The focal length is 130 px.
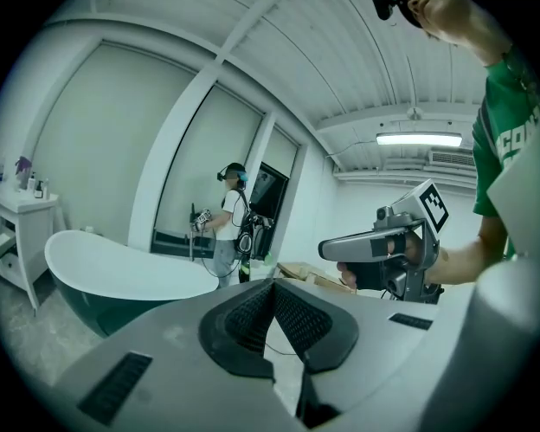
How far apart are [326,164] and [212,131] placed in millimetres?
2143

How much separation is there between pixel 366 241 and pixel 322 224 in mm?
2627

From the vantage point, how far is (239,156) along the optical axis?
1.508 meters

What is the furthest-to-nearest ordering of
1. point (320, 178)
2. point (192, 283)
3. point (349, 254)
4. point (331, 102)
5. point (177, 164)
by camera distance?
point (320, 178)
point (331, 102)
point (177, 164)
point (192, 283)
point (349, 254)

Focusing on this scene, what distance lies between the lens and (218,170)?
4.549ft

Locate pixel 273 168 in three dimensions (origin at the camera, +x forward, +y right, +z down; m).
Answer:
(1.874, 0.046, -0.710)

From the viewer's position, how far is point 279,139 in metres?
1.864

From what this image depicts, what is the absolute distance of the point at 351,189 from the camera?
8.588ft

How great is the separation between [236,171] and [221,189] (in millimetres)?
401

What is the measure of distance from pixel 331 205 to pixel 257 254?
186.6 cm

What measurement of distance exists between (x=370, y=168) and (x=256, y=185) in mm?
2529

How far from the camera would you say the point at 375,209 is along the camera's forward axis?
2198mm

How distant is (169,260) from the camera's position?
0.975 metres

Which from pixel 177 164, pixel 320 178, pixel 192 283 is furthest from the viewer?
pixel 320 178

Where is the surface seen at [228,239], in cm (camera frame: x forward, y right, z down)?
(111.1, -37.0, 20.7)

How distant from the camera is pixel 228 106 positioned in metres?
1.288

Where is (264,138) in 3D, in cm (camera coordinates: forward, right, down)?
(148.5, -6.9, -96.0)

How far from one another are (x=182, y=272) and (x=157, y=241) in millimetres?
594

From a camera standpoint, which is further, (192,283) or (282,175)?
(282,175)

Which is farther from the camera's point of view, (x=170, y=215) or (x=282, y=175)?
(x=282, y=175)

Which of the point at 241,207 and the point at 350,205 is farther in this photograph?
the point at 350,205

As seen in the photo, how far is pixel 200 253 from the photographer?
4.851 feet

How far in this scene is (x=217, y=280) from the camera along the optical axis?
0.980m
